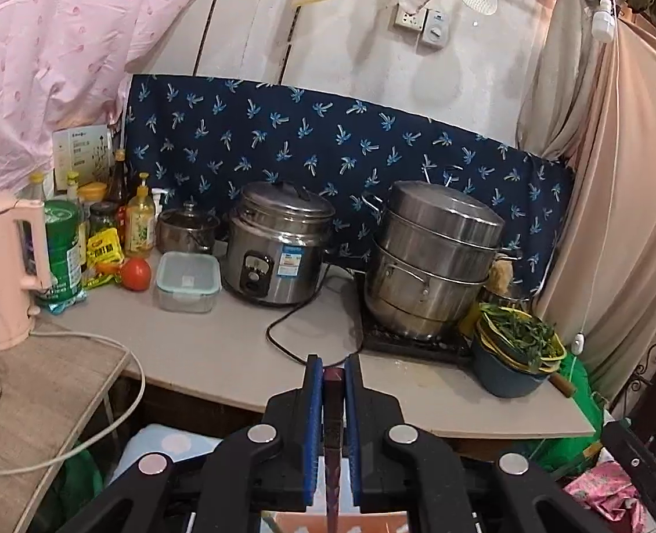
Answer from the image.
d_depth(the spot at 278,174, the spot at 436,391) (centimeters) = 31.0
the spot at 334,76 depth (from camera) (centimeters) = 99.3
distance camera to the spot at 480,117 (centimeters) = 104.0
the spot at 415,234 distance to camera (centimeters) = 71.1
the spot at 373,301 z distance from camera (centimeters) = 82.2
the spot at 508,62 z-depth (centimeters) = 96.0
